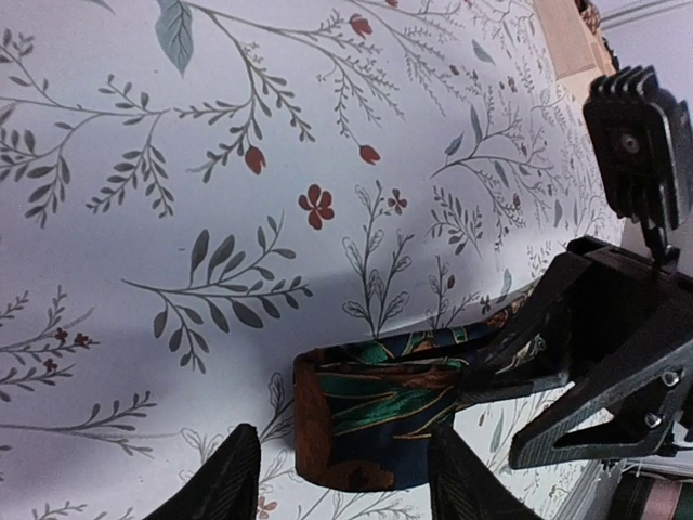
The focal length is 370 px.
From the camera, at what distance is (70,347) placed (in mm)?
89

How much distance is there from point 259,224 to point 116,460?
0.098m

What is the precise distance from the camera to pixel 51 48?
85 mm

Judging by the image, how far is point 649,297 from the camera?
0.363 ft

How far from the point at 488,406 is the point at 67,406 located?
0.748 ft

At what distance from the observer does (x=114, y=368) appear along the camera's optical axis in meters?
0.097

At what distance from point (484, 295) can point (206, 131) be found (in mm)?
179

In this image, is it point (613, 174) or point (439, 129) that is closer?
point (613, 174)

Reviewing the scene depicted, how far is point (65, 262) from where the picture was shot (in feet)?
0.296

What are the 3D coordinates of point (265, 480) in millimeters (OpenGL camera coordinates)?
(-30, -88, -123)

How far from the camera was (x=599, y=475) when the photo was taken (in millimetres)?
433

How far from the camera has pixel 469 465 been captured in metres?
0.069

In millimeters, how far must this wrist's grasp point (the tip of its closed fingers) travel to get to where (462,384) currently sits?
53

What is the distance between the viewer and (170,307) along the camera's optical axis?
110mm

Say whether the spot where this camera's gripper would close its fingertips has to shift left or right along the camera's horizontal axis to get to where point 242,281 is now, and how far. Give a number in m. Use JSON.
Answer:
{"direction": "left", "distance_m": 0.036}

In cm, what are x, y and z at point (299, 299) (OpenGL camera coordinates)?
(-1.7, -1.7, -13.9)

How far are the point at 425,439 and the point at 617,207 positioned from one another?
112 mm

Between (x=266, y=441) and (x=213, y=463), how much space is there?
6.0cm

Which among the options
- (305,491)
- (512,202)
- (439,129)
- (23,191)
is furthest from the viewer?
(512,202)

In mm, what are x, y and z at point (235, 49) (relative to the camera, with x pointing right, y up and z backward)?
(-43, 81, -127)

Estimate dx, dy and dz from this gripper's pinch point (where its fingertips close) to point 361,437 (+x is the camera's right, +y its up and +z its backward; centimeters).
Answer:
(0.5, -0.6, -1.3)

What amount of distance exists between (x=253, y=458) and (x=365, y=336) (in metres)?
0.080

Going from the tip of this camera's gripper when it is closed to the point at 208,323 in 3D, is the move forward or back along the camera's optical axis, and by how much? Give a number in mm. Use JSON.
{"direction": "forward", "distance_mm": 24}

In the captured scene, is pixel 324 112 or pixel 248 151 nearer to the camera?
pixel 248 151

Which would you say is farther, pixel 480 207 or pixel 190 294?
pixel 480 207

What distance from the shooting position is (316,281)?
0.144 m

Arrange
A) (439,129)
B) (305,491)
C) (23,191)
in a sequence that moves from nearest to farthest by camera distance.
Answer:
1. (23,191)
2. (305,491)
3. (439,129)
